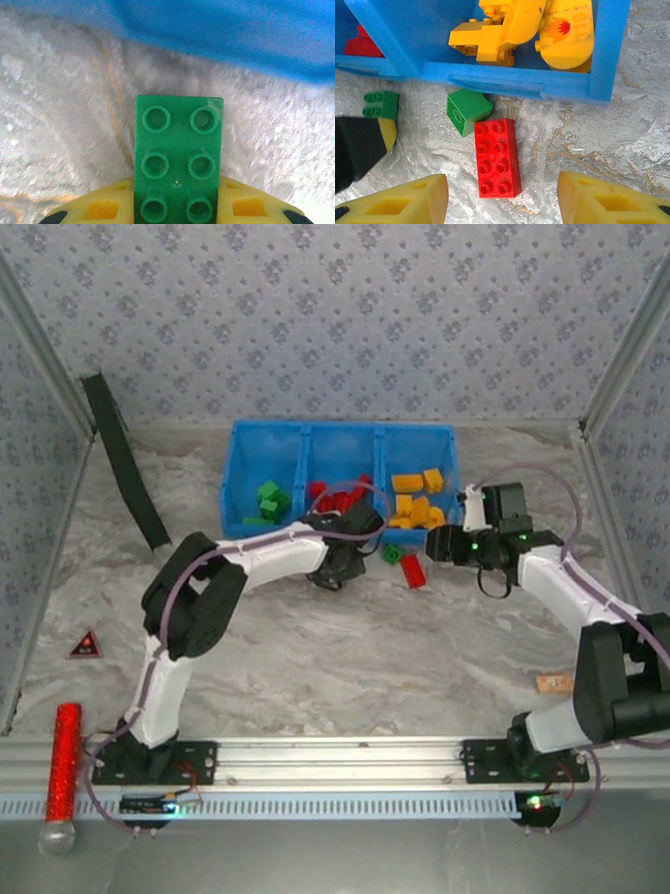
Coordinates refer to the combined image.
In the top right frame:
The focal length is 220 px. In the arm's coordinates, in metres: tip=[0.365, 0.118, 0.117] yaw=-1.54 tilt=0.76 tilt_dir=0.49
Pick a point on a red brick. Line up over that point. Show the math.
Red brick: pixel (496, 156)
Where the gripper would land: (549, 166)
Gap right in the picture ≈ -0.040 m
Gap up in the picture ≈ 0.009 m
Picture right, in the arm's axes = (cos(yaw), sin(yaw)) = (cos(-1.54), sin(-1.54)) = (0.031, -1.000)
Picture up, in the arm's axes = (-sin(yaw), cos(yaw)) = (1.000, 0.031)
Move = gap right × picture right + gap up × picture up = -0.040 × (0.031, -1.000) + 0.009 × (1.000, 0.031) = (0.008, 0.040) m
Target = tip + move = (0.365, 0.118) + (0.008, 0.040) = (0.373, 0.158) m
Length of the move = √(0.008² + 0.040²) = 0.041 m
Lined up before the move (within 0.02 m)? 0.041 ≥ 0.02, so no
